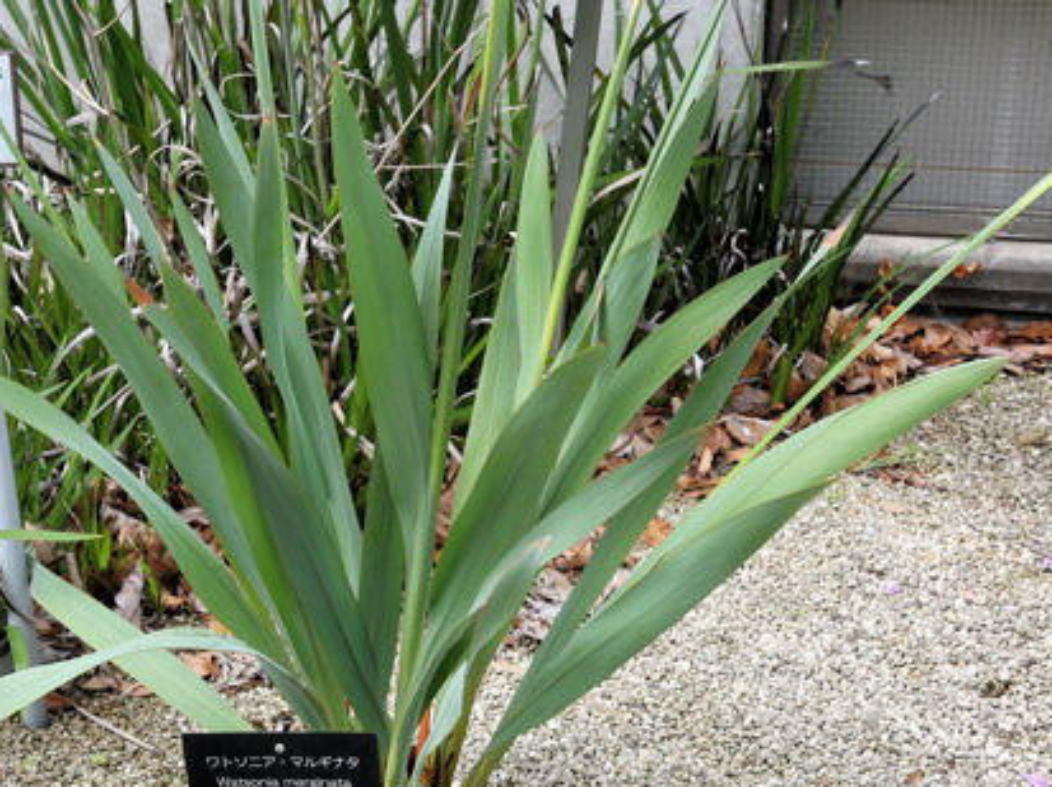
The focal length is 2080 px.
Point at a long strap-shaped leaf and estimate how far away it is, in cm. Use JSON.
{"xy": [722, 541], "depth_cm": 128.5}
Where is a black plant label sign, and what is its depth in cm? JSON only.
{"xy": [284, 785], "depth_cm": 130.7}
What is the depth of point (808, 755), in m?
1.652
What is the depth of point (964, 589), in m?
1.897
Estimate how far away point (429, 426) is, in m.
1.315
